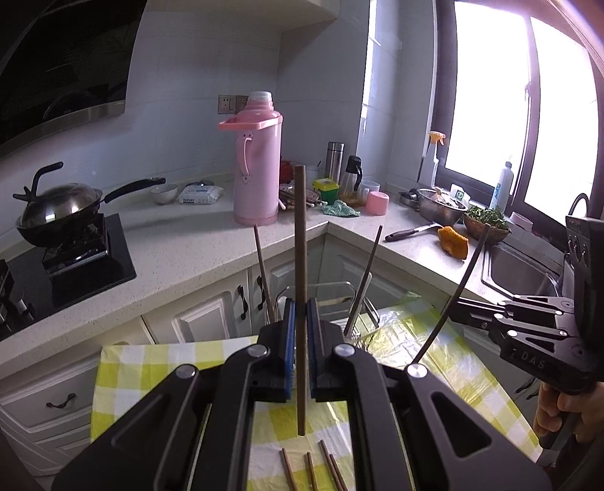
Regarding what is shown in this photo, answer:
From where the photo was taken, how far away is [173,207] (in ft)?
2.419

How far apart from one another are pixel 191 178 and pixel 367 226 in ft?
2.504

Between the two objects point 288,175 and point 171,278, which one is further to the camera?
point 288,175

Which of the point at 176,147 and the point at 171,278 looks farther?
the point at 176,147

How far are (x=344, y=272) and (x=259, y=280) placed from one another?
0.966 feet

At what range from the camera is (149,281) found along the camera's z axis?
0.405 m

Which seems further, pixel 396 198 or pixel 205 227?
pixel 396 198

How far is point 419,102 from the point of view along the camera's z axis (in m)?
0.845

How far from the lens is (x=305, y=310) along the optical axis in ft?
0.399

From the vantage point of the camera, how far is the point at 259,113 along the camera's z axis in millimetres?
510

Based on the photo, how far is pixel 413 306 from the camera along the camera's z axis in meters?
0.554

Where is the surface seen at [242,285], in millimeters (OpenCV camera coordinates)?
(-156, 99, 603)

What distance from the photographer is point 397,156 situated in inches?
40.85

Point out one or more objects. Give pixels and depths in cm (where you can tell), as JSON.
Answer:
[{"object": "brown chopstick", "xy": [301, 264], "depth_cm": 11.8}, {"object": "sink", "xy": [520, 272]}]

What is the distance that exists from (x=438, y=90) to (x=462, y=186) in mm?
519

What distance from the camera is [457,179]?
38.81 inches

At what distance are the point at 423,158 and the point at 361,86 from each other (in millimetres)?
473

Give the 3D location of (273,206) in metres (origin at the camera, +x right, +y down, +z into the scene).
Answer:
(-0.078, -0.120, 0.660)
